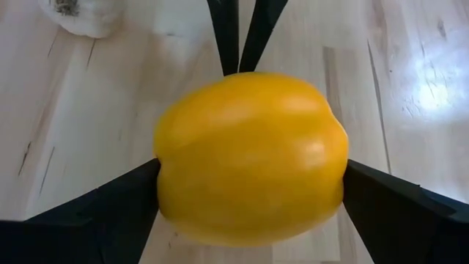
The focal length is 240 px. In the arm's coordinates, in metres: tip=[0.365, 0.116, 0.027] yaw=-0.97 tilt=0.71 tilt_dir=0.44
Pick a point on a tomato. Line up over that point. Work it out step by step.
Tomato: at (251, 149)
Where the gripper would land: (257, 171)
Error right in the image ≈ -0.008 m
Error up in the image ≈ 0.003 m
Image right, in the arm's axes = (cos(yaw), sin(yaw)) = (cos(-0.97), sin(-0.97)) = (0.565, -0.825)
Image up, in the arm's axes = (-sin(yaw), cos(yaw)) = (0.825, 0.565)
Move = error right × image right + error up × image up = -0.008 × (0.565, -0.825) + 0.003 × (0.825, 0.565) = (-0.002, 0.008) m
New position = tip + move = (0.365, 0.116) + (-0.002, 0.008) = (0.363, 0.124) m
Length of the move = √((-0.002)² + 0.008²) = 0.008 m
Lined up before moving (within 0.02 m)? 0.008 < 0.02, so yes
